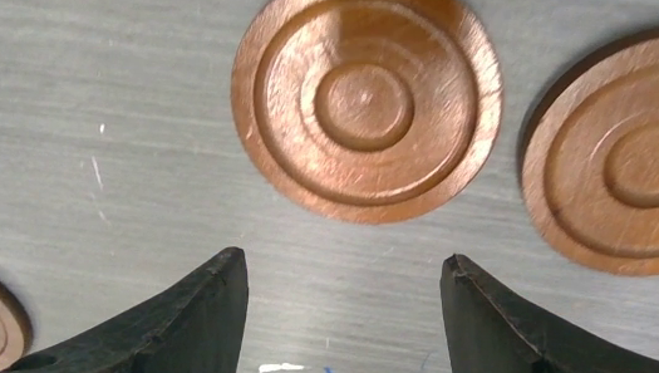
Which is nearer to the camera, would you say: the surface at (24, 39) or the surface at (170, 217)?
the surface at (24, 39)
Of the surface at (214, 352) and the surface at (574, 11), which sits deeper in the scene?
the surface at (574, 11)
Which has more distance from the camera: the surface at (53, 181) or the surface at (408, 28)?
the surface at (53, 181)
